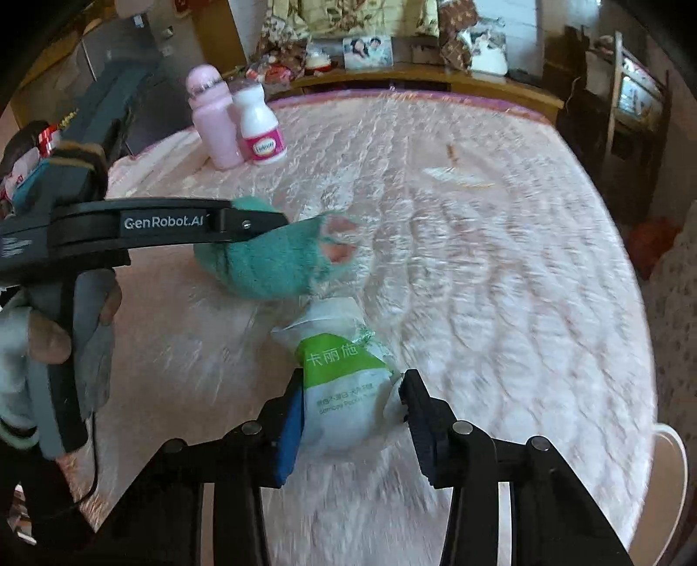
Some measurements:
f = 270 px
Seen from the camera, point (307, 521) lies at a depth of 4.1 in.
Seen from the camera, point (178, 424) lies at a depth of 5.5 in.
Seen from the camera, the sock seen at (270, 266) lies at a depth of 5.3 in.
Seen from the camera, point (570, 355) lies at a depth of 4.9 in.
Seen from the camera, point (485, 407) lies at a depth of 4.8 in.
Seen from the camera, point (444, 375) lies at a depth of 5.3 in.
